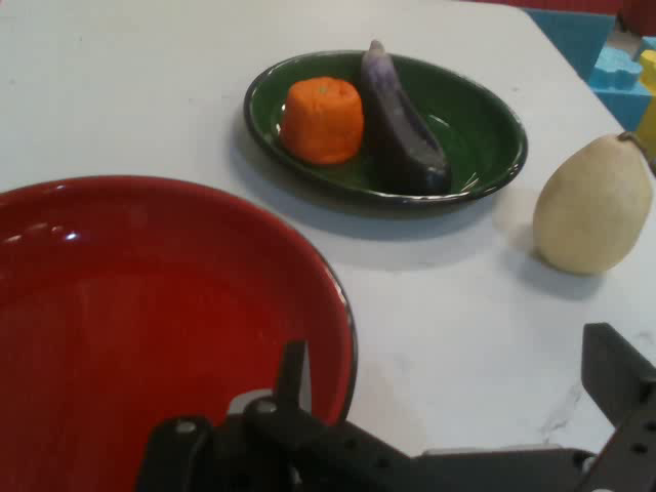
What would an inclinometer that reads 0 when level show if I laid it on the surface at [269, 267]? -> 49 degrees
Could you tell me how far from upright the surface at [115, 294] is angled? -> 90 degrees
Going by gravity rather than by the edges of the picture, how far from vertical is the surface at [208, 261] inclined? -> 66 degrees
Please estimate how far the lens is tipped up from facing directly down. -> 48 degrees
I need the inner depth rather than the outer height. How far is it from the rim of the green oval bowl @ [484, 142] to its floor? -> 1.2 in
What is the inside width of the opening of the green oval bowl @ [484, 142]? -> 8.2 in
